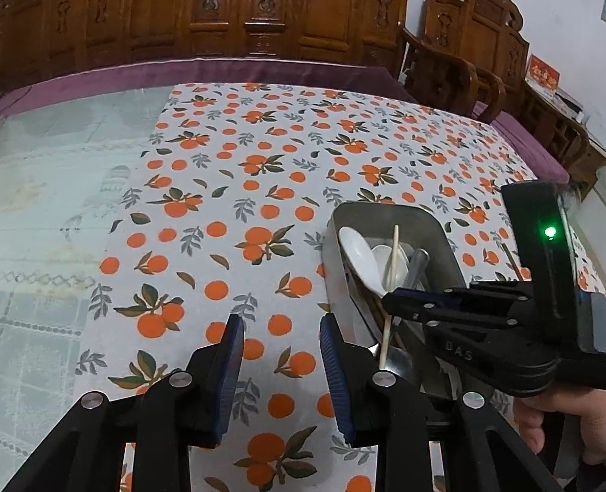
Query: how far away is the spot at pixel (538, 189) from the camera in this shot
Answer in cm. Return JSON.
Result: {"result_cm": 10.5}
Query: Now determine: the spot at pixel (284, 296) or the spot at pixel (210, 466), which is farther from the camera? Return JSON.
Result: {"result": "spot at pixel (284, 296)"}
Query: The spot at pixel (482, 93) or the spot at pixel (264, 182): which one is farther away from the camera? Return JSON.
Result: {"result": "spot at pixel (482, 93)"}
